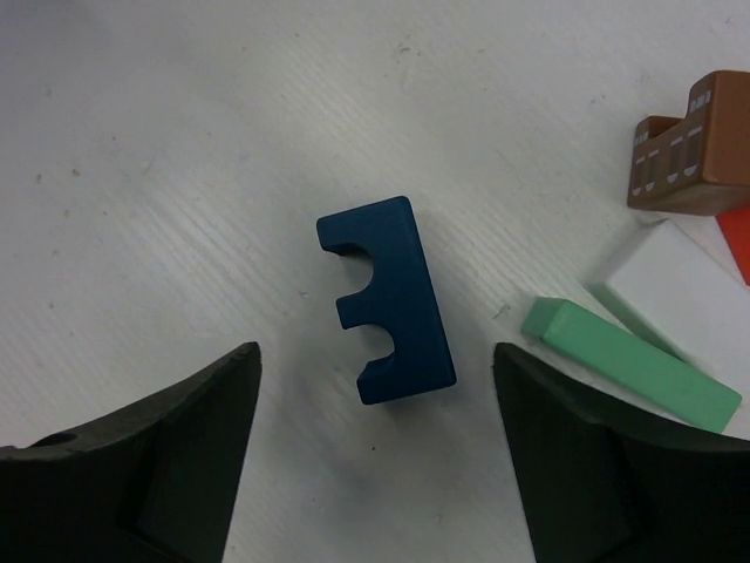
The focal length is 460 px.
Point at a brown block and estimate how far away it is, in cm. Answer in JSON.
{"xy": [691, 161], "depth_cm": 12.2}
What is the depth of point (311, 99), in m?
0.171
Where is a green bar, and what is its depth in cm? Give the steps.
Position in the image: (564, 325)
Edge pixels: (620, 384), (643, 342)
Size in the image = √((643 - 620)² + (384 - 342)²) = 48 px
Real size ≈ 1.4 cm
Distance from the camera = focal length × real size / size in the image = 460 × 1.4 / 48 = 13.4 cm
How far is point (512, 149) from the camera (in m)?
0.164
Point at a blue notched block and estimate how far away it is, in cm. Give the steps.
Position in the image: (396, 302)
Edge pixels: (360, 206), (410, 395)
Size in the image = √((410 - 360)² + (395 - 206)²) = 196 px
Real size ≈ 5.9 cm
Distance from the camera = focal length × real size / size in the image = 460 × 5.9 / 196 = 13.8 cm
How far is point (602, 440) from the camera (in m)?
0.076
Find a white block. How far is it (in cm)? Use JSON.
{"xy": [660, 284], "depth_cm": 14.9}
